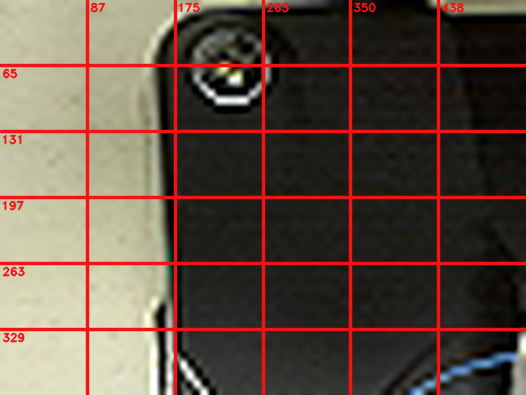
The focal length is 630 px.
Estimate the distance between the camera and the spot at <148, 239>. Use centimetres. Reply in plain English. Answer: The spot at <148, 239> sits 73.2 centimeters from the camera.
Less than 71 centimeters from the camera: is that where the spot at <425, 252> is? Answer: yes
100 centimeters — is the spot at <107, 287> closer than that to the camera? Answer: yes
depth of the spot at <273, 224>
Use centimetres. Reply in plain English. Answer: The spot at <273, 224> is at a depth of 43.6 centimeters.
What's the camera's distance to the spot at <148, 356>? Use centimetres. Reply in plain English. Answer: The spot at <148, 356> appears at a camera distance of 71.6 centimeters.
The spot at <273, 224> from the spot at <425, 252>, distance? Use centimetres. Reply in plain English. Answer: The distance of the spot at <273, 224> from the spot at <425, 252> is about 10.7 centimeters.
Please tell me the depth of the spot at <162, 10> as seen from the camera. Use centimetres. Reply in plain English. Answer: From where the picture was taken, the spot at <162, 10> is about 77.9 centimeters away.
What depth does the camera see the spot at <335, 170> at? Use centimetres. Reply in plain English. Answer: Seen from the camera, the spot at <335, 170> lies at a depth of 44.5 centimeters.
